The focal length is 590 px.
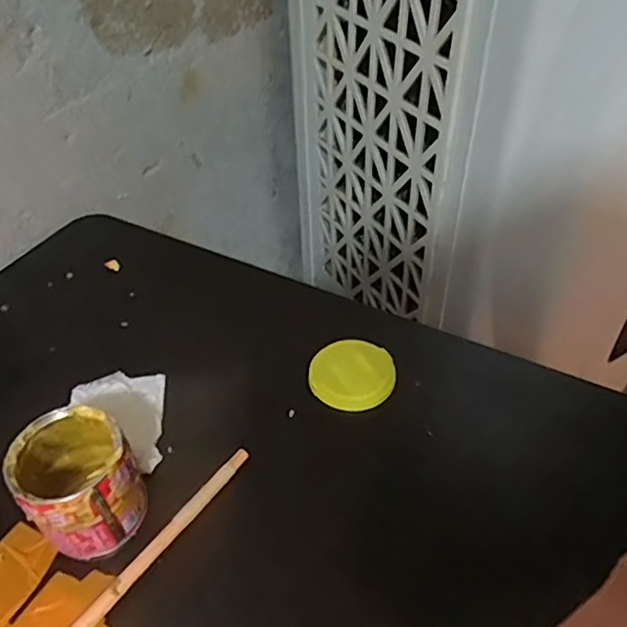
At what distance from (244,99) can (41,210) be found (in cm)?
36.7

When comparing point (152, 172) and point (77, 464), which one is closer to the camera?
point (77, 464)

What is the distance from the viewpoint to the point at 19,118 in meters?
0.557

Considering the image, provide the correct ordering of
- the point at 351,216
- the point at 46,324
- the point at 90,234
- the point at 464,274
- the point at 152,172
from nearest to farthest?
the point at 46,324
the point at 90,234
the point at 464,274
the point at 152,172
the point at 351,216

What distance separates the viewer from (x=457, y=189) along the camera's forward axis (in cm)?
61.2

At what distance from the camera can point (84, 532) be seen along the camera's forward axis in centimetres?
33.7

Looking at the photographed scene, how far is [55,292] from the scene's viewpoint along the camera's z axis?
0.539m

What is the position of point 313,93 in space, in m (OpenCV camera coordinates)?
(-0.001, -0.288, 0.771)

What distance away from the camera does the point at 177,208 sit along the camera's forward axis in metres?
0.789

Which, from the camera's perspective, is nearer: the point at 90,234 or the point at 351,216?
the point at 90,234

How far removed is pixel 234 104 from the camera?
83.2 centimetres

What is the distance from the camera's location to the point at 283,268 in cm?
108.3

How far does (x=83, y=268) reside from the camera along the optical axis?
55.8 centimetres

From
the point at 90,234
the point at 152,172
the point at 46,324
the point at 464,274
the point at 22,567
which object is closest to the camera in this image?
the point at 22,567

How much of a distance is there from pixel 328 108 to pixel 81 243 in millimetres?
357

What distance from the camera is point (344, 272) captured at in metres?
0.912

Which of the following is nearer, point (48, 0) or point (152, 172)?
point (48, 0)

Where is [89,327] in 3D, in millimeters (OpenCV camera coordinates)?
(-195, 12, 512)

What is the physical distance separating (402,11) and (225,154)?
35.6cm

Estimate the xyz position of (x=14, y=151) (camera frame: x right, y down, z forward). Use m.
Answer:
(-0.286, -0.155, 0.562)

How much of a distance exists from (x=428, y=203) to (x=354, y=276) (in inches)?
9.64

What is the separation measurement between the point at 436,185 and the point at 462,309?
0.148 m

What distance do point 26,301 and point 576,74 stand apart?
1.730 feet
